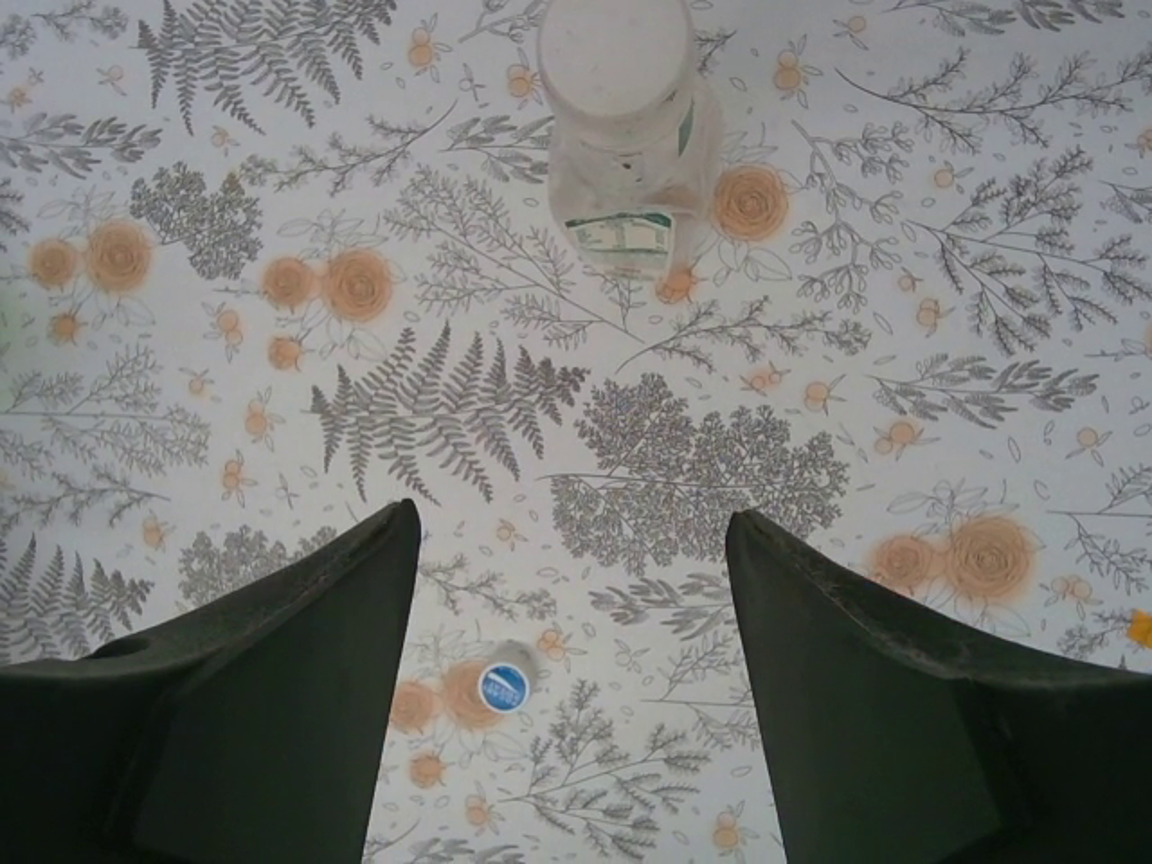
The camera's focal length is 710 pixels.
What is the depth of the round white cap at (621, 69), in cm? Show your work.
Real size ≈ 3.7 cm
Endpoints: (540, 69), (692, 69)
Size in the image = 692 - 540 = 152 px
Distance = focal length · real size / size in the image = 710 · 3.7 / 152 = 17.3 cm
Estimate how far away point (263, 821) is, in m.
0.078
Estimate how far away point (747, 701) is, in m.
0.379
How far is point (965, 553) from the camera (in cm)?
36.2
